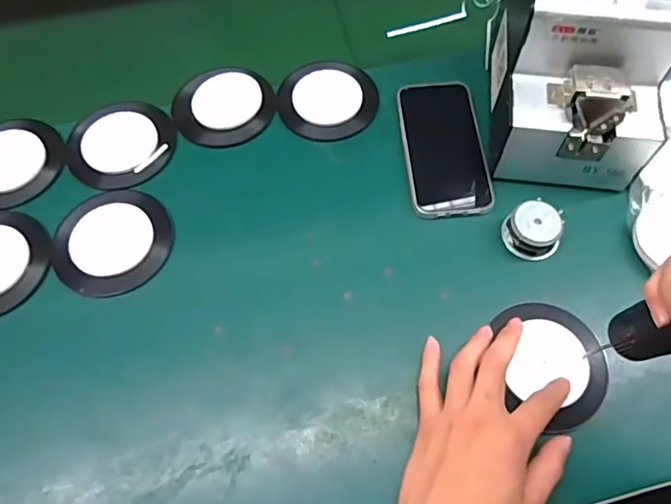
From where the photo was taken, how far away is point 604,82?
400mm

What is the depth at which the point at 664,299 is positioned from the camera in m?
0.263

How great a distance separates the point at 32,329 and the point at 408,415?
0.315m

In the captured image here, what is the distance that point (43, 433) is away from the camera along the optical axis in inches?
16.25

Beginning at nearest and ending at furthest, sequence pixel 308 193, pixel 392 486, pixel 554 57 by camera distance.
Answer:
pixel 392 486
pixel 554 57
pixel 308 193

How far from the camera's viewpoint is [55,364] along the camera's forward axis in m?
0.435

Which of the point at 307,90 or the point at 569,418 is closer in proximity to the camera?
the point at 569,418

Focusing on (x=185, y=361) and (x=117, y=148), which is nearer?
(x=185, y=361)

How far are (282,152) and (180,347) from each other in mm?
202

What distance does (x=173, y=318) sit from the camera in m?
0.448

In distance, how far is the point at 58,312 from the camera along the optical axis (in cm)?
45.5

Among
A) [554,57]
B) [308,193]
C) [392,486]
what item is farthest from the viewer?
[308,193]

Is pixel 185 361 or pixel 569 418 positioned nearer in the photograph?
pixel 569 418

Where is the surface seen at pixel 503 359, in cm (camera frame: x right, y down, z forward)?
(12.4, 7.9, 38.2)

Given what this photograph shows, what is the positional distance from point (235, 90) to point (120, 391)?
0.297 m

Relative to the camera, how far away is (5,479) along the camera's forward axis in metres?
0.401

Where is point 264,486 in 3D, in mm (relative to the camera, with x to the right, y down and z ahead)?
(-51, 169, 385)

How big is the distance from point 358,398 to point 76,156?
347 mm

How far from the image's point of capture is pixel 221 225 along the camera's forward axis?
1.564ft

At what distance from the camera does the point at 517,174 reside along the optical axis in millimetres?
479

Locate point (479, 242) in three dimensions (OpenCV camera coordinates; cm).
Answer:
(12.8, -0.9, 46.1)

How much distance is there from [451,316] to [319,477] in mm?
163

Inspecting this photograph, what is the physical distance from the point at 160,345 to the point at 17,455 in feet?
0.407
